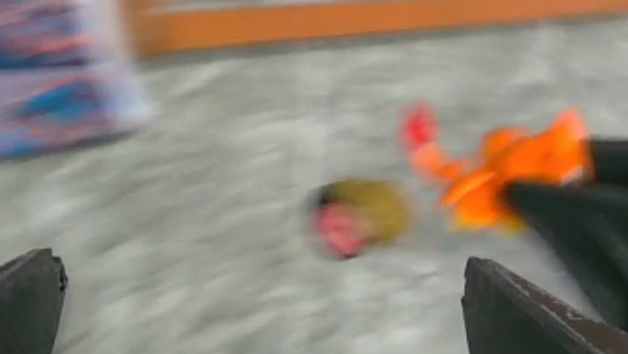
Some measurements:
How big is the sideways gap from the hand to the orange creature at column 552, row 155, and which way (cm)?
Best guess: 11.4cm right.
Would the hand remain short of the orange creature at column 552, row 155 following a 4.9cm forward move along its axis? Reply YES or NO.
YES
